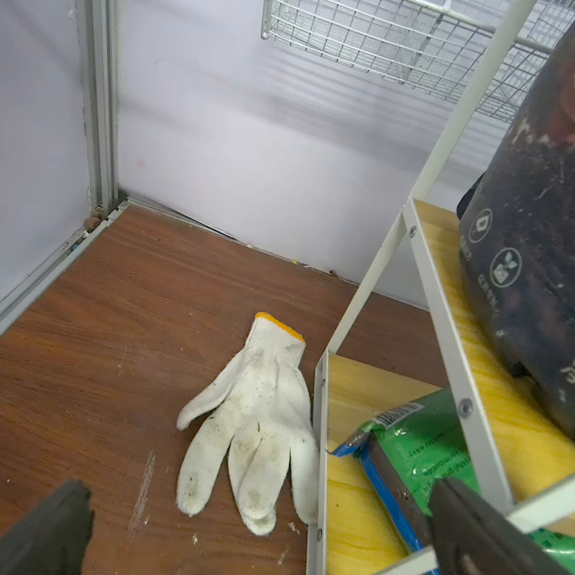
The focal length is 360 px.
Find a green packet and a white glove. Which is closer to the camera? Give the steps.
Green packet: pixel (406, 446), depth: about 24.6 cm
White glove: pixel (258, 424), depth: about 31.2 cm
Depths: 24.6 < 31.2
Answer: green packet
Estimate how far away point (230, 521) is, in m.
0.276
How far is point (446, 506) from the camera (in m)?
0.088
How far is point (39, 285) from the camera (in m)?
0.394
